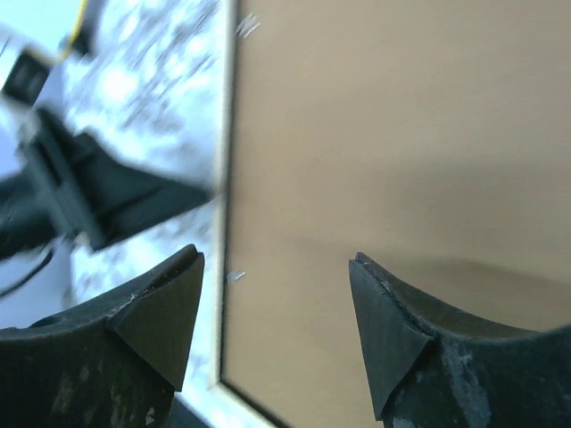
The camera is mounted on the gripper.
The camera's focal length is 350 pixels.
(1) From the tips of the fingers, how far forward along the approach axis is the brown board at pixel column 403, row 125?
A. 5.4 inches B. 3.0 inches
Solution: B.
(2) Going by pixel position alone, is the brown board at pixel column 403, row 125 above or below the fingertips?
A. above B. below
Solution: A.
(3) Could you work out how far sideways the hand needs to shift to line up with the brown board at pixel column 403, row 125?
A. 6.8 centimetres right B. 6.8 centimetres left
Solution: A.
